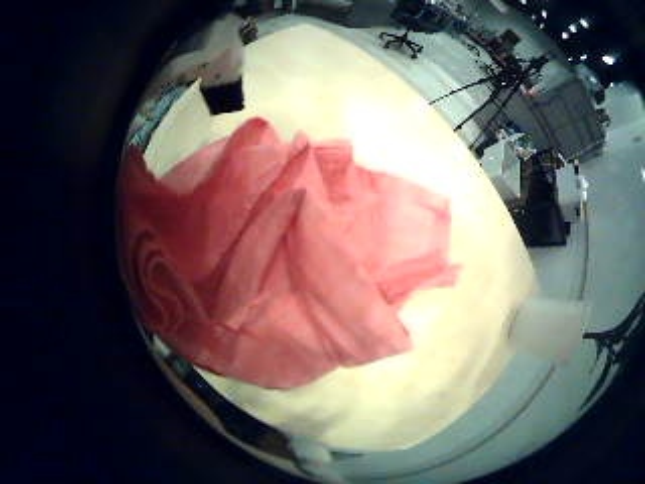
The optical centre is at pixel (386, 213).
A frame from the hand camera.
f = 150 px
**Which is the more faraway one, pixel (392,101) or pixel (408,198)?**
pixel (392,101)

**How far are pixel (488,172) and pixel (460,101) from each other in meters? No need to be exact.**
~1.30 m

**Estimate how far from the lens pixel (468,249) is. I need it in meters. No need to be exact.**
~0.24 m

